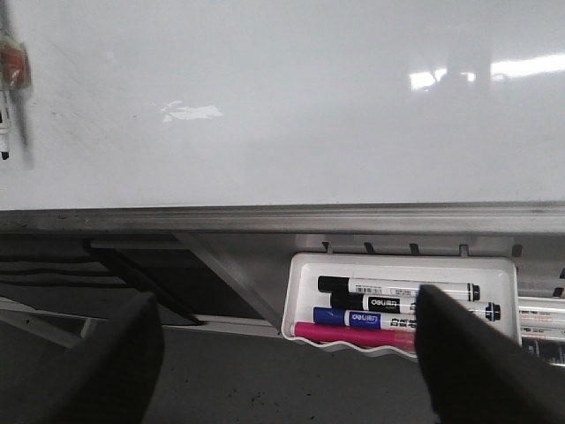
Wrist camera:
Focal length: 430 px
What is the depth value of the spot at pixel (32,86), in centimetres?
About 33.7 centimetres.

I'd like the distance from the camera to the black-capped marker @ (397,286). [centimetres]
About 39.8 centimetres.

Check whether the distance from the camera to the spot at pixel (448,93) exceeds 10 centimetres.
Yes.

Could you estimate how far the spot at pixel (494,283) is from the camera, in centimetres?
About 37.2 centimetres.

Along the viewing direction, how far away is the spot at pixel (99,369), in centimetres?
About 7.9 centimetres.

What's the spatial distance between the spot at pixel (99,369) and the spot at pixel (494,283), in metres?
About 0.364 metres.

